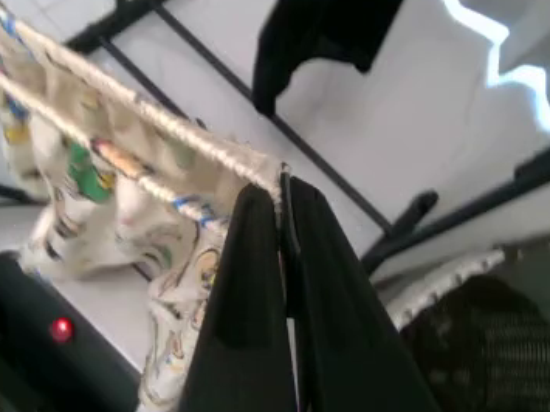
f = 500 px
Going straight from the surface at [454, 48] to the surface at [539, 391] covers 29.8 in.
Judging by eye, the surface at [388, 61] is 45.7 in from the camera.
Weighing the surface at [501, 135] against the surface at [539, 391] for camera distance, the nearer is the surface at [539, 391].
The surface at [445, 163] has a depth from the camera of 43.8 in.
